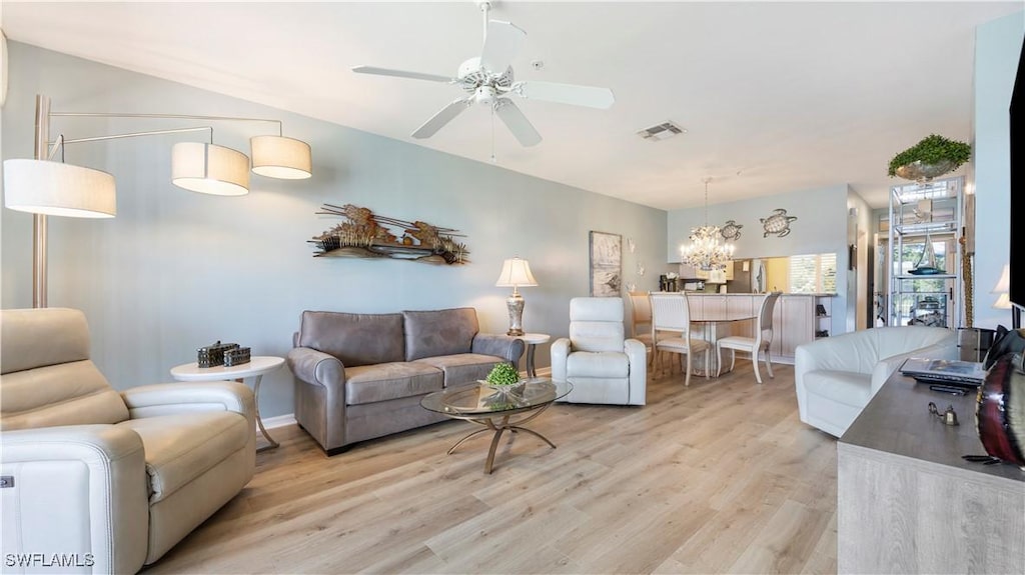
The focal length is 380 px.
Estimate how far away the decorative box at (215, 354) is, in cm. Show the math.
Opposite edges: (196, 362), (238, 345)
Actual size ≈ 28.6 cm
Apparent size = √((238 - 196)² + (362 - 345)²) = 45 px
Distance = focal length × actual size / apparent size = 380 × 28.6 / 45 = 241.5 cm
